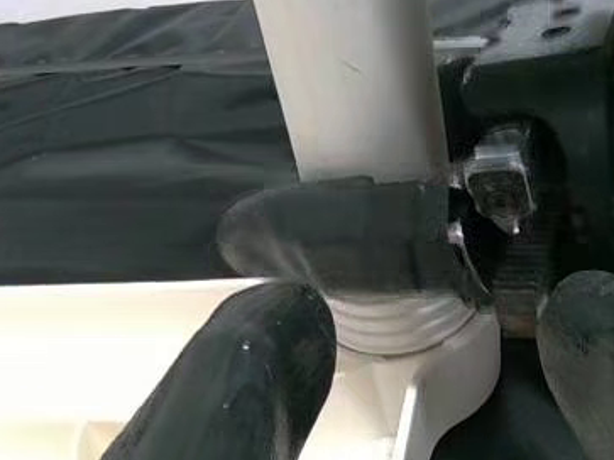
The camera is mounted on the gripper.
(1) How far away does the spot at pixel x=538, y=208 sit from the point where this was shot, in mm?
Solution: The camera is 116mm from the spot at pixel x=538, y=208.
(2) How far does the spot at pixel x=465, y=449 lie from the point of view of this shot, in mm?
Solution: Its depth is about 186mm.
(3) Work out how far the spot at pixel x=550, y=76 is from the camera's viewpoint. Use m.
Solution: Around 0.110m.
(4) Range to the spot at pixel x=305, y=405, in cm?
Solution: 8.7cm, roughly.
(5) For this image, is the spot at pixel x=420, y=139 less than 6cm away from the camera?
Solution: no
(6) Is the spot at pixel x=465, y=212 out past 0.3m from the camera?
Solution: no
